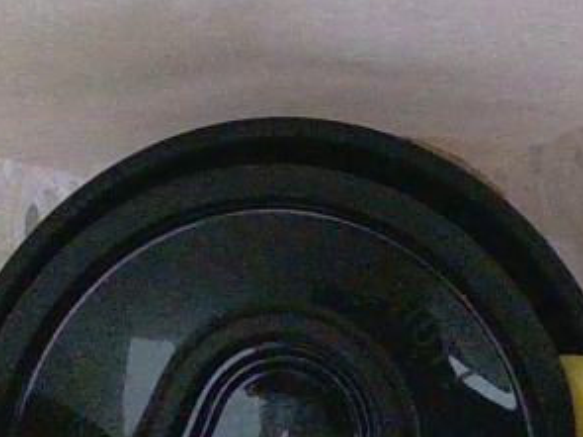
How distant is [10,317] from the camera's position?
0.083 metres

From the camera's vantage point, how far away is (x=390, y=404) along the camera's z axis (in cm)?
8.5

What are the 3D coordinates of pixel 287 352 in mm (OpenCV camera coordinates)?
(0, 14, 82)

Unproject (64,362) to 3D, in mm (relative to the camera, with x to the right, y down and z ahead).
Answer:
(-24, 15, 83)

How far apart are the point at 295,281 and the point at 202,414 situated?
1.6 cm

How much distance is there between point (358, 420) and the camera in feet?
0.267

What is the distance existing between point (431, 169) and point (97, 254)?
38mm

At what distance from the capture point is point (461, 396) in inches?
3.20

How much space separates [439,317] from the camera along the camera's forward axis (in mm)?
83

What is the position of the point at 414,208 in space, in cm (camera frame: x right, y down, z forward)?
(1.3, -0.1, 8.3)

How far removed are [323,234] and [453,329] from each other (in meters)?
0.017

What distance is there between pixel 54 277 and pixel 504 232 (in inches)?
1.95

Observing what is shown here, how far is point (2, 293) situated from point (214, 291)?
0.023m

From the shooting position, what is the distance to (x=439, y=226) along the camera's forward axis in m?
0.082

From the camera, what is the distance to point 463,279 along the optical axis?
0.081 metres

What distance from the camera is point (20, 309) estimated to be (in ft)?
0.271

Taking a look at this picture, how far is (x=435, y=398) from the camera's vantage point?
0.282ft
